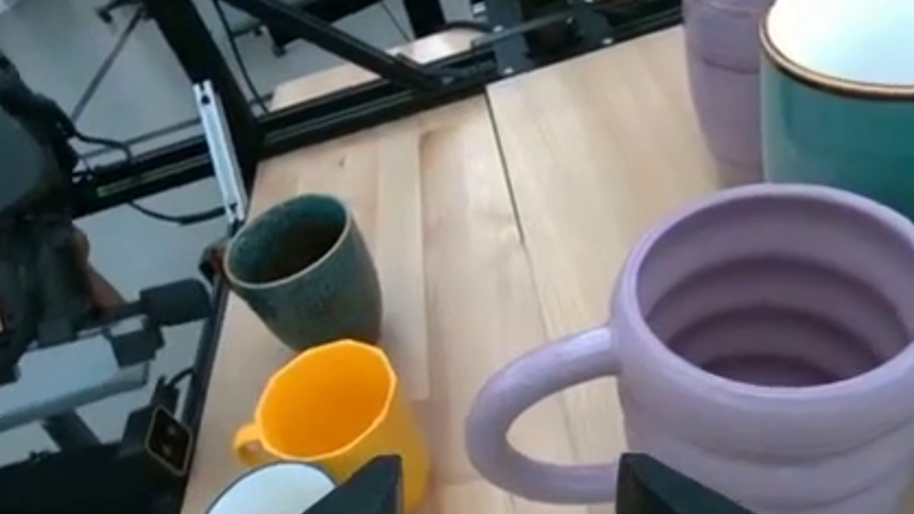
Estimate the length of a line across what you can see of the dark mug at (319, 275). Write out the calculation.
Real size ≈ 9.2 cm
Edge pixels: (250, 306), (368, 255)
Size in pixels = √((368 - 250)² + (306 - 255)²) = 129 px
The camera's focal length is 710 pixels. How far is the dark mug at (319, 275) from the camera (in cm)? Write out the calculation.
Distance = focal length × real size / size in pixels = 710 × 9.2 / 129 = 50.6 cm
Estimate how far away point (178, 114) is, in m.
3.127
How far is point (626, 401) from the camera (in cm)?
19.7
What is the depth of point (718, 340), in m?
0.242
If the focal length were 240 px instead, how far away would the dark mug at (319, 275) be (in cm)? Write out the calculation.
Distance = focal length × real size / size in pixels = 240 × 9.2 / 129 = 17.1 cm
